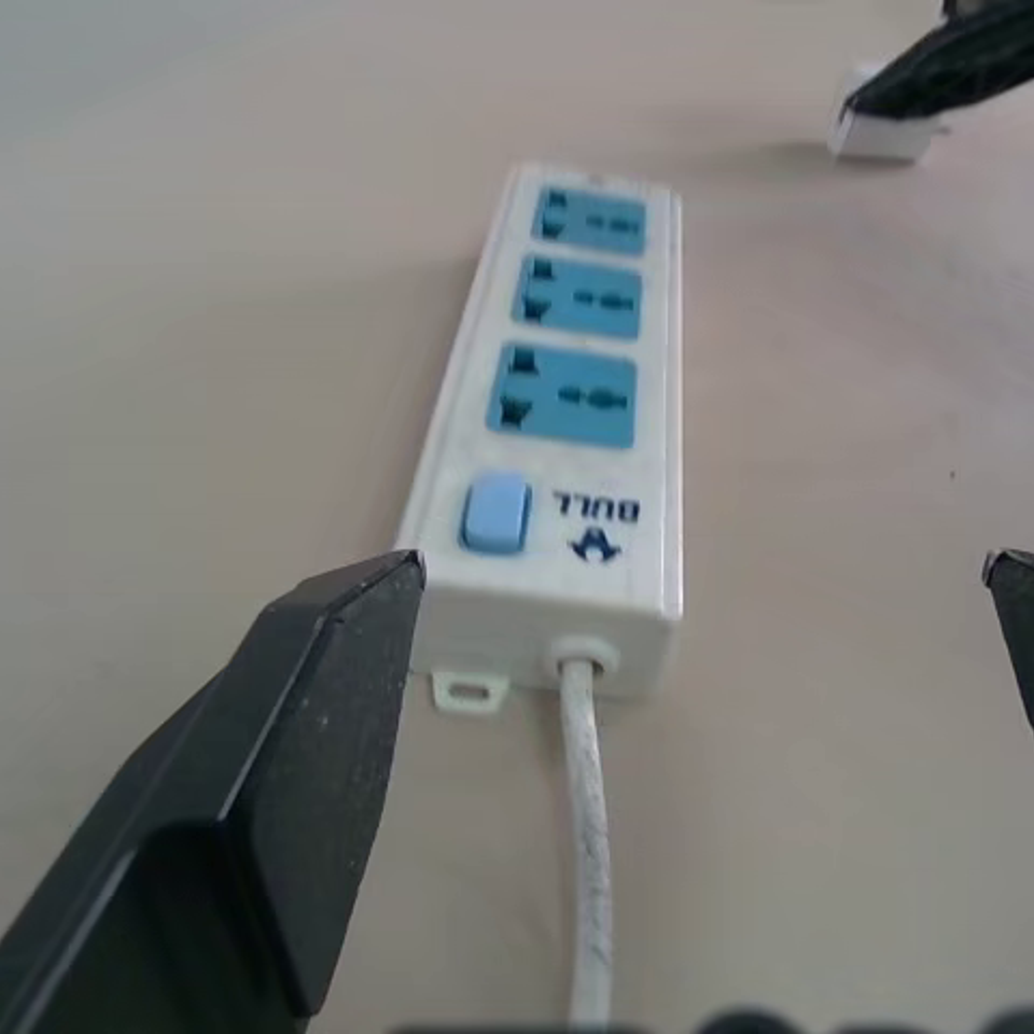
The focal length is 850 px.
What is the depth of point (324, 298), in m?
0.264
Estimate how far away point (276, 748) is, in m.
0.063
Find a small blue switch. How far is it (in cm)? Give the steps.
Pixel: (492, 511)
Endpoints: (464, 509), (528, 517)
Apparent size = √((528 − 464)² + (517 − 509)²) = 64 px
Real size ≈ 1.2 cm
Distance = focal length × real size / apparent size = 850 × 1.2 / 64 = 15.9 cm
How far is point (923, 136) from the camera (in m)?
0.373
